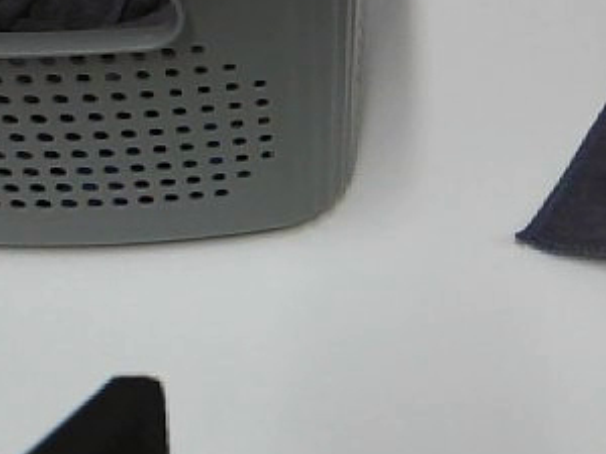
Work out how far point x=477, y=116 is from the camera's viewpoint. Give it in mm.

496 mm

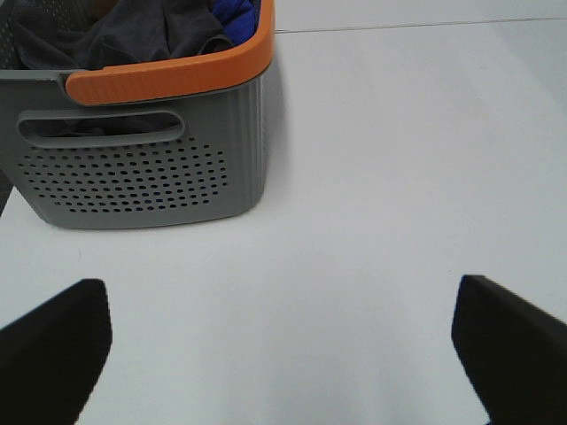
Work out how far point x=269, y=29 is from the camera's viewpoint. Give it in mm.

327 mm

